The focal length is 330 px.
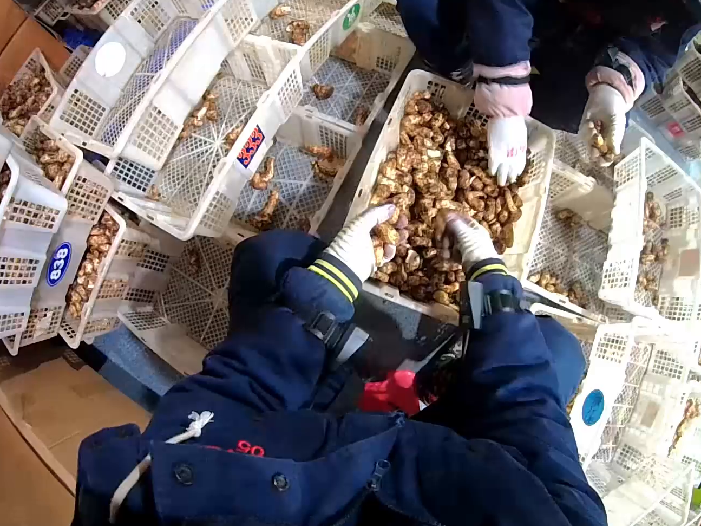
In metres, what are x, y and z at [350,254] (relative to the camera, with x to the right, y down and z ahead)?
(0.000, -0.011, 0.438)

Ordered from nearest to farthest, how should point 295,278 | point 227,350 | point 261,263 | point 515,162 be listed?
1. point 227,350
2. point 295,278
3. point 261,263
4. point 515,162

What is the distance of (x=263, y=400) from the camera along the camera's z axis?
0.334m

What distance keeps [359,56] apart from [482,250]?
0.815 metres

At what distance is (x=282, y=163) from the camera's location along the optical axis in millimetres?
940

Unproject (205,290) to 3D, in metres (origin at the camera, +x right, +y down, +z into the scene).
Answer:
(-0.428, 0.078, 0.909)

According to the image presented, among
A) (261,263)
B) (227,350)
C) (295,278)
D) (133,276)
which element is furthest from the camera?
(133,276)

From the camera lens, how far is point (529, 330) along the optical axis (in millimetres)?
386

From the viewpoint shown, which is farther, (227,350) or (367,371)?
(367,371)

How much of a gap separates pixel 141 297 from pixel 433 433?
92.4 cm

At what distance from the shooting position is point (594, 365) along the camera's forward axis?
2.165 feet

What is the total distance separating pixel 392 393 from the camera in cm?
75.8

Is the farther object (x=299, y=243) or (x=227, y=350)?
(x=299, y=243)

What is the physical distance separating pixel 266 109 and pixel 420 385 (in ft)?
2.459

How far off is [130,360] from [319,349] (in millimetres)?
882

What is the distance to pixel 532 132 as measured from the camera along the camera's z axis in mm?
644

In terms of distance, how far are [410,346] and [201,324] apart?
24.10 inches

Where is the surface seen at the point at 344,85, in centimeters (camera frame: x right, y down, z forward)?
(-2.4, -57.9, 97.4)

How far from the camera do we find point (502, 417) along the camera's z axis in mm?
306

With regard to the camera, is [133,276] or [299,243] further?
[133,276]

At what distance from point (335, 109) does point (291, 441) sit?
3.141 feet

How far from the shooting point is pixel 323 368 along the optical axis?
0.413 meters

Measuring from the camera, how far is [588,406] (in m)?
0.603
